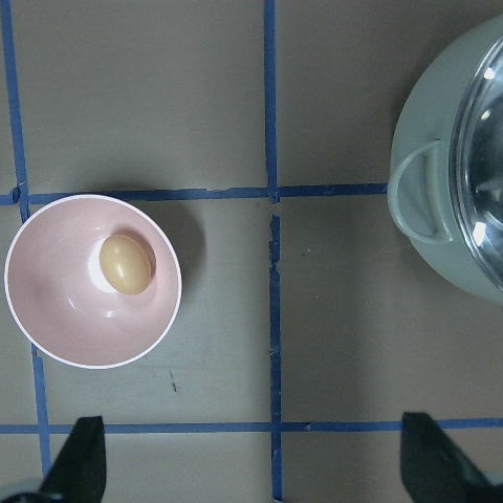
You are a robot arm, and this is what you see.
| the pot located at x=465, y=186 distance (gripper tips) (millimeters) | 247 |
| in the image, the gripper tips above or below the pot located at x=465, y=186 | below |
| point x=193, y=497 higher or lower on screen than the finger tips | lower |
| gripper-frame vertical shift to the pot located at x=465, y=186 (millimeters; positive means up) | 83 |
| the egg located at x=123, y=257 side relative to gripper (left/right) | left |
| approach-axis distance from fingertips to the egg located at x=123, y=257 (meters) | 0.284 |
